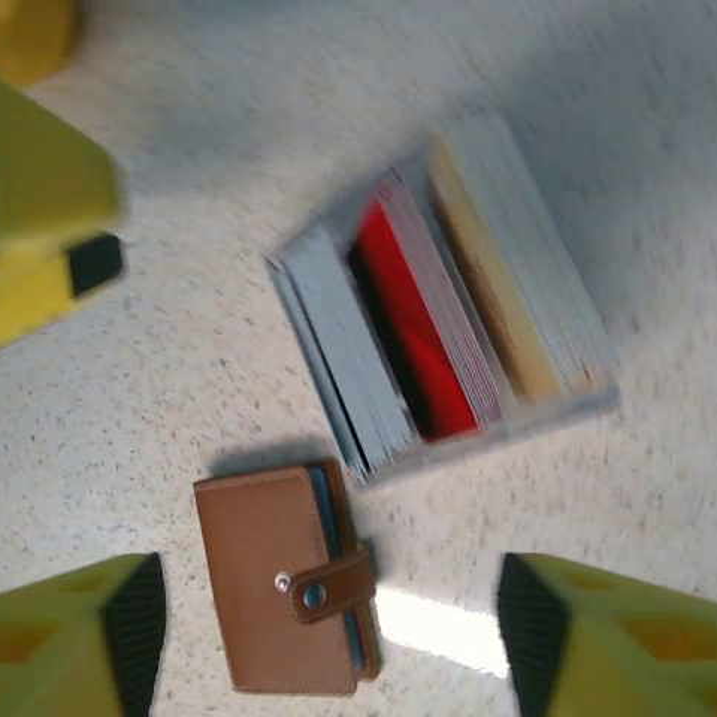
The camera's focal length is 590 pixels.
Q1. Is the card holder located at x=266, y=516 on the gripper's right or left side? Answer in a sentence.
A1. For alignment with the card holder located at x=266, y=516, the direction of travel is left.

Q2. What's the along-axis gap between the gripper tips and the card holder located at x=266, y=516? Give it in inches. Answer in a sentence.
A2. Along the gripper's pointing direction, the card holder located at x=266, y=516 lies ahead of the fingertips by 5.7 in.

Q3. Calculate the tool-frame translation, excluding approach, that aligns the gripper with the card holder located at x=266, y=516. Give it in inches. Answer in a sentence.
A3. The sideways and vertical offset from the gripper's axis to the card holder located at x=266, y=516 is 1.1 in to the left and 4.4 in down.

